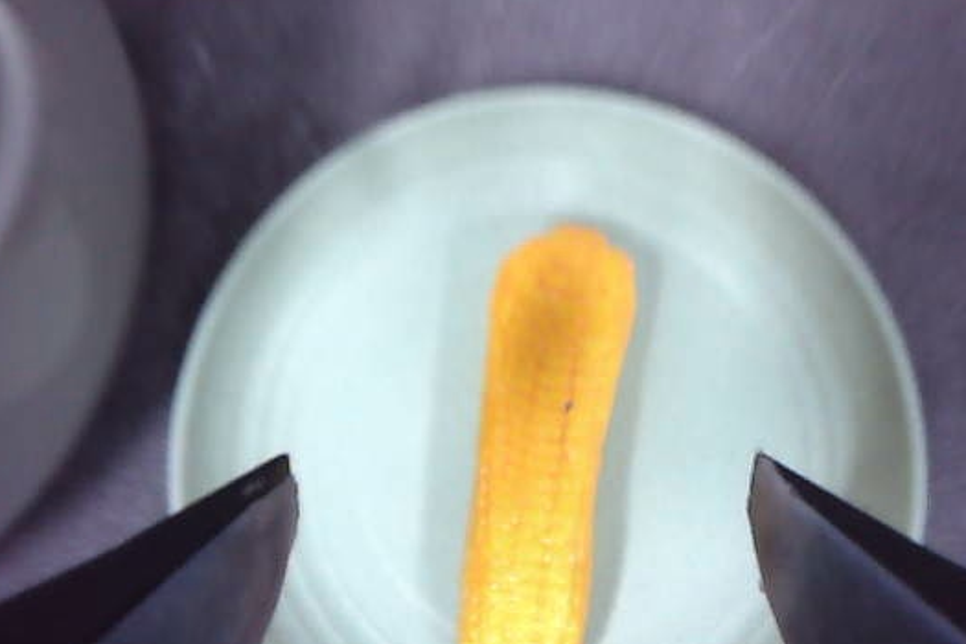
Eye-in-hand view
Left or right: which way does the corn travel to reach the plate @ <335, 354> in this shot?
left
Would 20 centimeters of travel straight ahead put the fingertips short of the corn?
no
